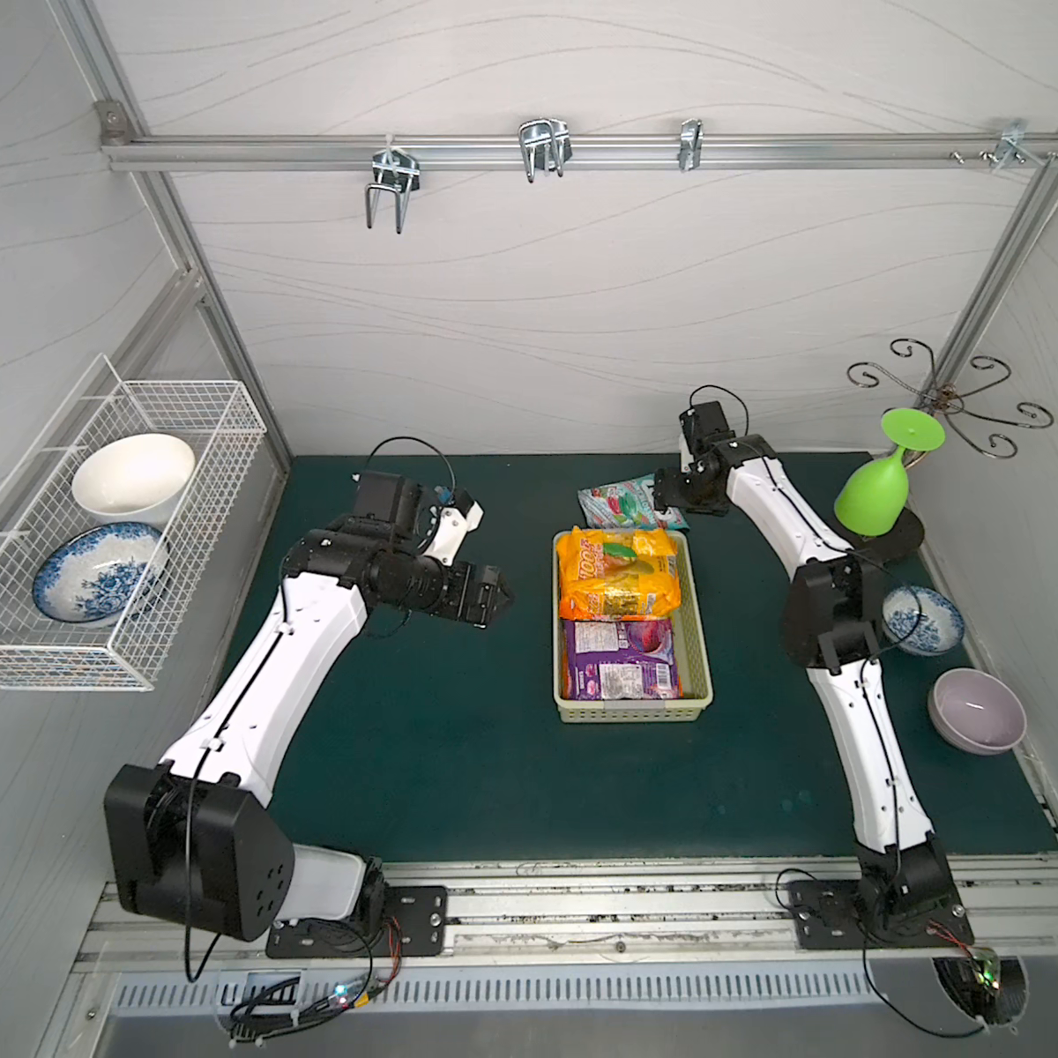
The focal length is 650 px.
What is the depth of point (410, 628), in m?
0.699
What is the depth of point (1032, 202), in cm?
89.5
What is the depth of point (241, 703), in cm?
45.5
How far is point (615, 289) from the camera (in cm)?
102.1
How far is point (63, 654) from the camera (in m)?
0.556
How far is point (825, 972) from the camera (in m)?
0.722
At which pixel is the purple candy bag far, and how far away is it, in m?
(604, 659), 0.894 m
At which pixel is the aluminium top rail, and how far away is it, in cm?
(121, 149), 78.6 cm
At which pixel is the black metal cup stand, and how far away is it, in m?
(945, 395), 0.872 m
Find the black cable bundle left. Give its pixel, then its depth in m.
(261, 1017), 0.694 m
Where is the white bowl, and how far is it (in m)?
(116, 473), 0.714 m
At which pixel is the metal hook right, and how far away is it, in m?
(1011, 145), 0.789 m
